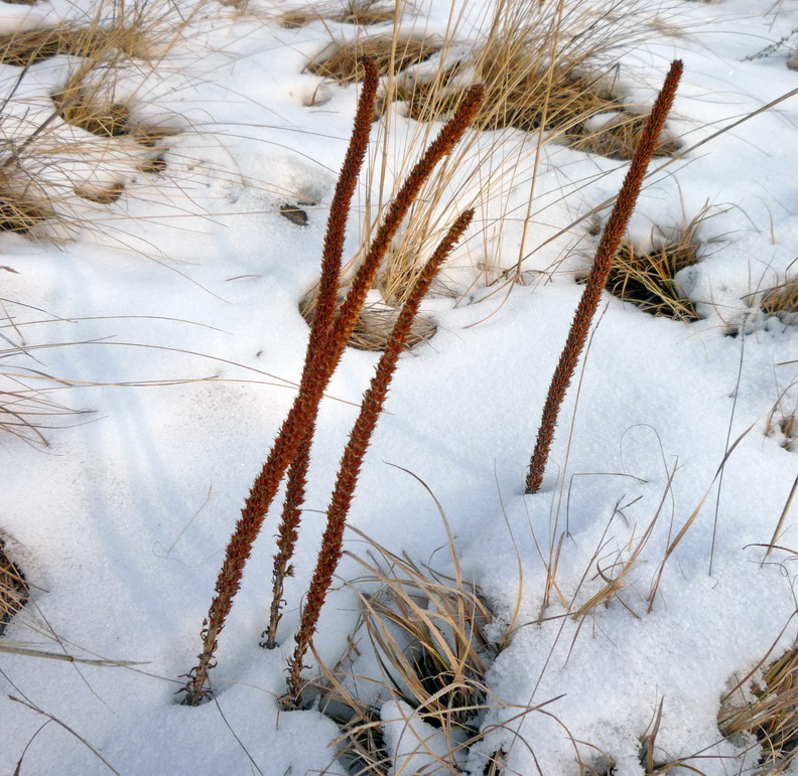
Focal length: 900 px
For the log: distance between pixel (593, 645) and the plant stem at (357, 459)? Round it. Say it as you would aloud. thirty-nine centimetres
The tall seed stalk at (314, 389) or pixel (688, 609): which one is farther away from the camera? pixel (688, 609)
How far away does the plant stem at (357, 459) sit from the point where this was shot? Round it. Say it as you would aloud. seventy-seven centimetres
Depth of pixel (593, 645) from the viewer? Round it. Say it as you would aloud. ninety-seven centimetres
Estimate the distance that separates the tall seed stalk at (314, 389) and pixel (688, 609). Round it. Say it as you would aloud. fifty-four centimetres
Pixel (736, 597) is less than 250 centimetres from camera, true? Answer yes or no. yes
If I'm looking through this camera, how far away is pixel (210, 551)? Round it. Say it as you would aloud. one hundred eight centimetres
